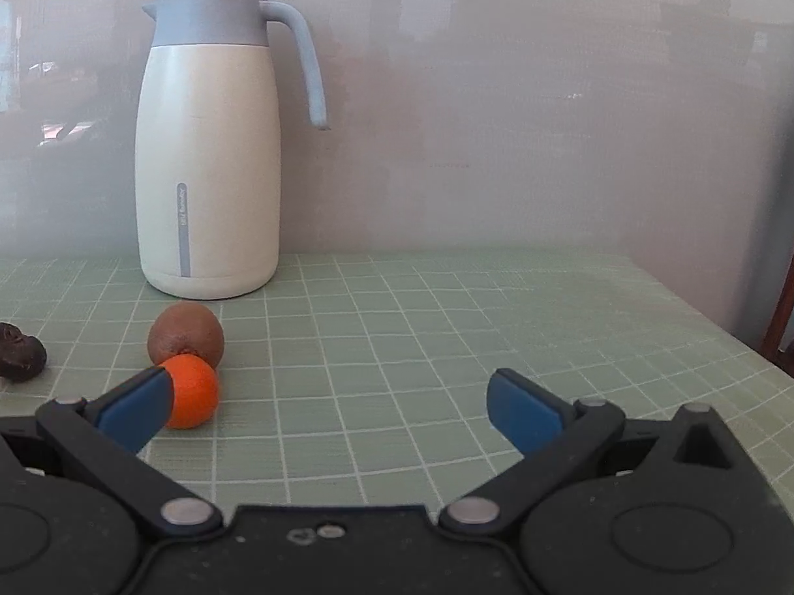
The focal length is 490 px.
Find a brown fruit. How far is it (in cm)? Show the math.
Position in the image: (185, 328)
Edges: (149, 331), (223, 336)
Size in the image = sqrt((223 - 149)^2 + (336 - 331)^2) = 74 px
True size: about 4.5 cm
Distance = focal length * true size / size in the image = 490 * 4.5 / 74 = 29.8 cm
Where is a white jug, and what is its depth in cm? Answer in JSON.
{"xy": [207, 119], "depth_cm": 34.6}
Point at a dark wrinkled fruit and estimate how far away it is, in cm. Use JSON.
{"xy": [15, 354], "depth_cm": 25.9}
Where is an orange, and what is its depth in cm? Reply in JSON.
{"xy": [196, 390], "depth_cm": 23.9}
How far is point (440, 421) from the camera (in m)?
0.272
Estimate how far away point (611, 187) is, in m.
0.557
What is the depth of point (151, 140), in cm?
35.7
